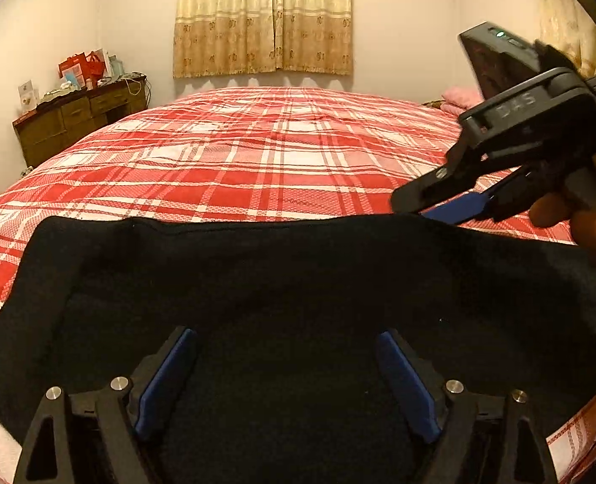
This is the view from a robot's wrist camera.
Q1. Which object, pixel 329,124 or pixel 360,44, has more distance to the camera?
A1. pixel 360,44

Q2. Distance of pixel 295,284 relative to pixel 424,392?
A2. 7.1 cm

Q3. Say how far pixel 360,44 is from pixel 65,234.
A3. 244.5 cm

